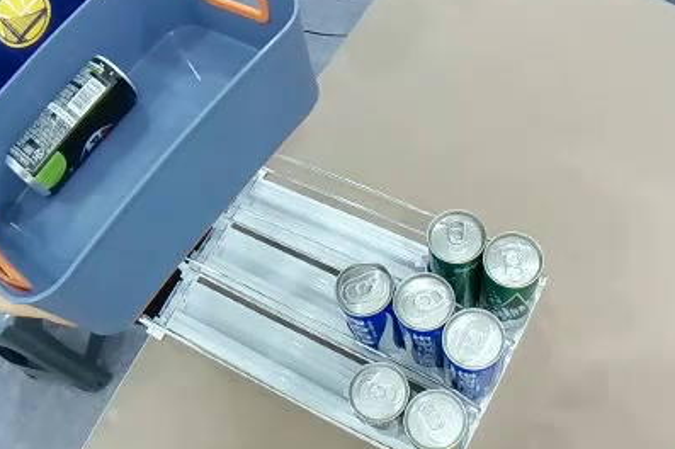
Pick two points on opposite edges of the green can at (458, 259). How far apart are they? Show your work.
True size ≈ 4.2 cm
Edges: (431, 259), (480, 259)
Size in pixels = 480 − 431 = 49 px
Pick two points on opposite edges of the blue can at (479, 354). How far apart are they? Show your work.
True size ≈ 4.9 cm
Edges: (444, 354), (504, 354)
Size in pixels = 504 − 444 = 60 px
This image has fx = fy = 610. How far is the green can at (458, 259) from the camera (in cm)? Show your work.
Distance from the camera = focal length × true size / size in pixels = 610 × 4.2 / 49 = 52.3 cm
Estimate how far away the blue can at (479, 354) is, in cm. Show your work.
Distance from the camera = focal length × true size / size in pixels = 610 × 4.9 / 60 = 49.8 cm
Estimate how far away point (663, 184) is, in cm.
63.1
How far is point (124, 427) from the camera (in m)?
0.677
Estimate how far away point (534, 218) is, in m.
0.653
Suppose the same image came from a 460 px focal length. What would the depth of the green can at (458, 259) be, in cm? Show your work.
Distance from the camera = focal length × true size / size in pixels = 460 × 4.2 / 49 = 39.4 cm
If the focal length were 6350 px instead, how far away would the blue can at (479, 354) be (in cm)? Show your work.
Distance from the camera = focal length × true size / size in pixels = 6350 × 4.9 / 60 = 518.6 cm
